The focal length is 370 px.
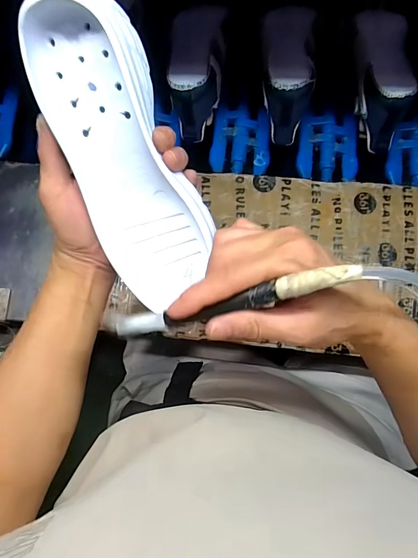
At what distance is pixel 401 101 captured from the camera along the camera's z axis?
50.5 centimetres

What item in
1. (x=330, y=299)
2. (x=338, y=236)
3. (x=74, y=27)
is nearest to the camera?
(x=330, y=299)

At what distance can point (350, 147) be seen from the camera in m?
0.591

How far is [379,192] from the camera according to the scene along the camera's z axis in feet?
1.770

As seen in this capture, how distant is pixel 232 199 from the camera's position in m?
0.545

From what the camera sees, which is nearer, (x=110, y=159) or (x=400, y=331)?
(x=400, y=331)

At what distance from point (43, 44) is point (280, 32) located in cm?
41.4

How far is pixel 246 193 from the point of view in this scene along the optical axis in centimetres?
54.5

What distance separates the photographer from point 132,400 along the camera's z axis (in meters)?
0.543

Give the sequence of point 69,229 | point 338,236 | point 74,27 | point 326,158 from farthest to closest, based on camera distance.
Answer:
point 326,158, point 338,236, point 69,229, point 74,27

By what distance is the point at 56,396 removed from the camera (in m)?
0.340

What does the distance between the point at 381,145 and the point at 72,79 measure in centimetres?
44.9

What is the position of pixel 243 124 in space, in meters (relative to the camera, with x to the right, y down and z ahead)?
(0.055, -0.247, 0.606)

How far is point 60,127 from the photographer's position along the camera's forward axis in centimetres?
29.7

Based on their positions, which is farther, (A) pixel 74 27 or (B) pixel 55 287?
(B) pixel 55 287

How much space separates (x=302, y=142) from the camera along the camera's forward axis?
0.603m

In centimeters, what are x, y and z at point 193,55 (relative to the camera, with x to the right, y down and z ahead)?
(-2.2, -31.9, 54.8)

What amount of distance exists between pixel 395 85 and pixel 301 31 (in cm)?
16.4

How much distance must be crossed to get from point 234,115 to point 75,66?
37.3 centimetres

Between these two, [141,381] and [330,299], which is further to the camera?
[141,381]

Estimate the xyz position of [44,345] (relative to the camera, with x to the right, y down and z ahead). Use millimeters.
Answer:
(-149, 60, 340)

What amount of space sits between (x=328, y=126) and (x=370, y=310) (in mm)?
439

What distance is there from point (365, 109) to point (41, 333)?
1.723 ft
